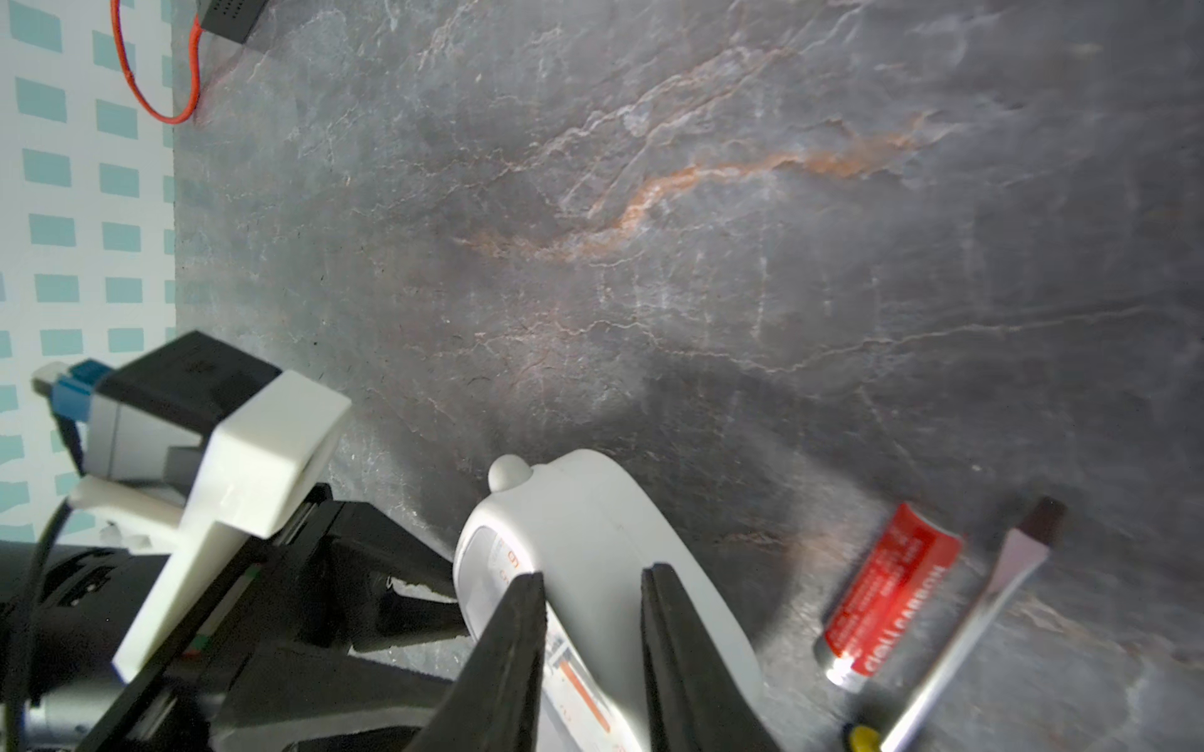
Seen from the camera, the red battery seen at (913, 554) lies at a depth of 0.105 m.
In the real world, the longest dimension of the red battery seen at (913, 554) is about 0.052 m.
